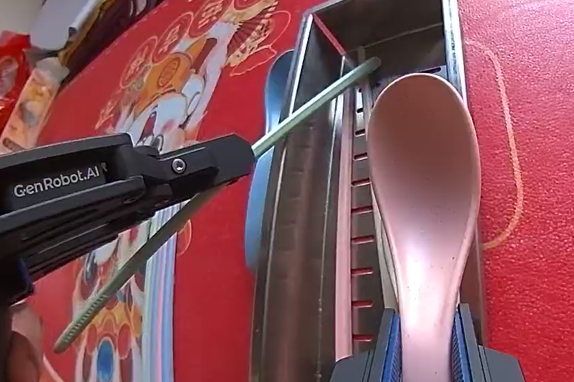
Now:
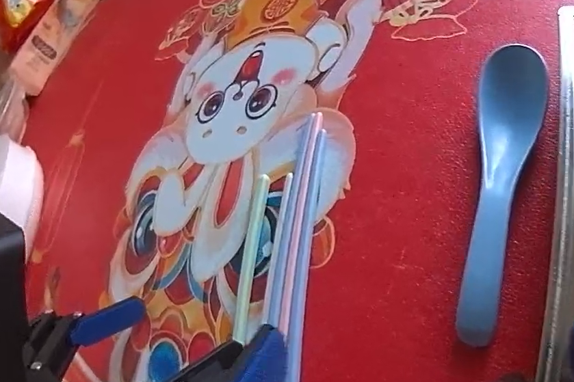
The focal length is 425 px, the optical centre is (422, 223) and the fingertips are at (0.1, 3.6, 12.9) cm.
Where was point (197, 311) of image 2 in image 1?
[120, 310]
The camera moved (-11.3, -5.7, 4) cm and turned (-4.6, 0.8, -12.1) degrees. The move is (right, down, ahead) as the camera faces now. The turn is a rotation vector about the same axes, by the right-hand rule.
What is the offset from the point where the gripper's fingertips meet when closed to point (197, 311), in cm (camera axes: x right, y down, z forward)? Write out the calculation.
Same point in image 1: (120, 310)
Lens distortion: significant, but it mostly cancels in the depth
Corrected for the turn = (120, 310) rotated by (4.6, -0.8, 12.1) degrees = (105, 210)
Disparity in y = 210 - 311 = -101 px
Pixels from centre = 210 - 223 = -13 px
Depth = (focal length * move down - pixels from centre * move ahead) / disparity = (425 * (-5.7) - (-13) * 4) / (-101) = (-2422.5 - (-52)) / (-101) = -2370.5 / (-101) = 23.5 cm
Right of the camera: about -14.1 cm
Down from the camera: about 5.5 cm
From the fingertips = (right, down, depth) - fingertips = (-14.1, 5.5, 23.5) - (0.1, 3.6, 12.9) = (-14.2, 1.9, 10.6) cm
Between the fingers? no
